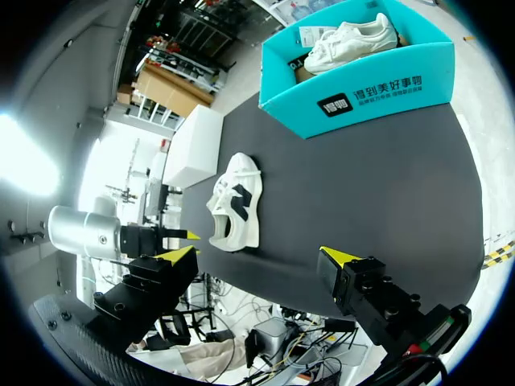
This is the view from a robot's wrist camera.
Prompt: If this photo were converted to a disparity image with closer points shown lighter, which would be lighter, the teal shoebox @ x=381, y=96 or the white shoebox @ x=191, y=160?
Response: the teal shoebox

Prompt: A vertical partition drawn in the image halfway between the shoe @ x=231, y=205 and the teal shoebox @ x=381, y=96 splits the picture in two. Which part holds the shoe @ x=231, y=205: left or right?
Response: left

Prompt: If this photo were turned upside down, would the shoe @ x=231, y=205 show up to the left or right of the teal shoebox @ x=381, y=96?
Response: right

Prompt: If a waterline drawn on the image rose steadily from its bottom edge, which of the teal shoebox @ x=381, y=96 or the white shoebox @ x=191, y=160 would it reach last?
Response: the teal shoebox

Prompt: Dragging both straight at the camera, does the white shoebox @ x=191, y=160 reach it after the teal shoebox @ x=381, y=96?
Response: yes

